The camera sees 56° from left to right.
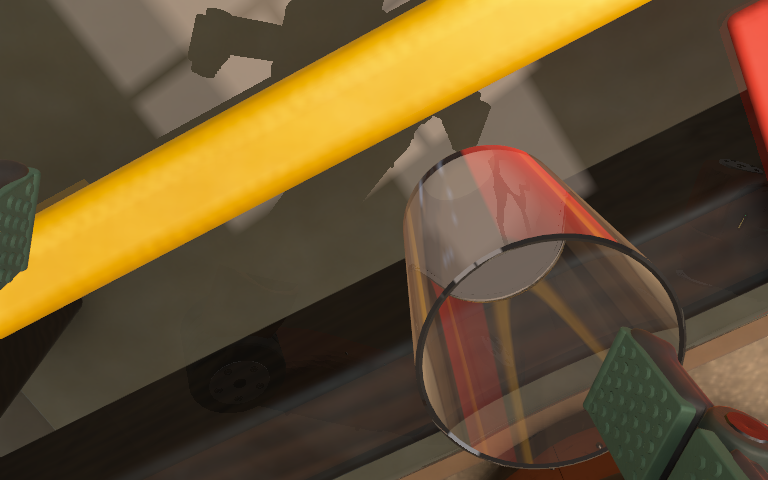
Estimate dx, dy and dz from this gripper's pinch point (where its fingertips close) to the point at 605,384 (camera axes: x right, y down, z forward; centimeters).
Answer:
(6.6, 2.2, 0.5)

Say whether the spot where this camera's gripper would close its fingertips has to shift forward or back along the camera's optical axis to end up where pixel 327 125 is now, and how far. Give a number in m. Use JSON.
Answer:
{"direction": "forward", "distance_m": 0.080}

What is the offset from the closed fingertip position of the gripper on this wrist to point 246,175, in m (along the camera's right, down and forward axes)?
(-0.037, -0.036, 0.085)

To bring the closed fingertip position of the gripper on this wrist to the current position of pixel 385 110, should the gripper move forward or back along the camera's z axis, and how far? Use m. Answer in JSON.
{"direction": "forward", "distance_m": 0.079}

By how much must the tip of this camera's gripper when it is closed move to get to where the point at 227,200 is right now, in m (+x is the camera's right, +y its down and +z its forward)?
(-0.045, -0.028, 0.089)

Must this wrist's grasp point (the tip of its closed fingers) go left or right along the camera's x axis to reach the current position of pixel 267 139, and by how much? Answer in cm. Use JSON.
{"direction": "left", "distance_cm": 2.9}

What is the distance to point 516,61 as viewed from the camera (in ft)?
0.814

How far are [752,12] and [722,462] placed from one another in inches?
7.67

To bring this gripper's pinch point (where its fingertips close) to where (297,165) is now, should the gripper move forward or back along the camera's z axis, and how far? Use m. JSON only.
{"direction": "forward", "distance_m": 0.085}

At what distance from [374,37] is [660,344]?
13.9cm

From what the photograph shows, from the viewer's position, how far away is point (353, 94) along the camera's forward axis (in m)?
0.247

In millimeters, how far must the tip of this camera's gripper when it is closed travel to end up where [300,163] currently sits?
96

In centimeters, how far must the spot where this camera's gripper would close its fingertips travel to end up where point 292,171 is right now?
9.7

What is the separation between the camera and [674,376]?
0.158 meters

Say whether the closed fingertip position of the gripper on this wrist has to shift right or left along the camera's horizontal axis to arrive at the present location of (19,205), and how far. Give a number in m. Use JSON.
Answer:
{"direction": "left", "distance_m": 0.063}

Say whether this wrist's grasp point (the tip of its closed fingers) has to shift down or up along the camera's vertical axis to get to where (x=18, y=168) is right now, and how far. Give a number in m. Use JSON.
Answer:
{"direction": "up", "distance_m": 0.028}

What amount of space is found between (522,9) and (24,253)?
0.168 m

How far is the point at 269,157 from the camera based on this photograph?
0.835 feet

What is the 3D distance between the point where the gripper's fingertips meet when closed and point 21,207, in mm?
70

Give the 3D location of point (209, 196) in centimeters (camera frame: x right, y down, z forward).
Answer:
(-6.3, -1.6, 25.9)
